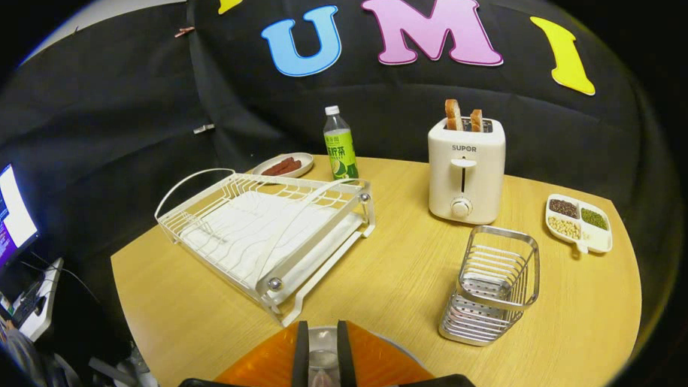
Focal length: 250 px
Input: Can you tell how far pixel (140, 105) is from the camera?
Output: 72.7 centimeters
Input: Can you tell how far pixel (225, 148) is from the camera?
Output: 106.7 centimeters
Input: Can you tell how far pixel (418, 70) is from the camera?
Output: 58.1 centimeters
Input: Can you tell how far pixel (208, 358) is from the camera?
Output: 21.0 centimeters
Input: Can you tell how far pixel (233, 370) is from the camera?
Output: 6.6 centimeters
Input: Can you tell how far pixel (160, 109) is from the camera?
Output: 81.3 centimeters
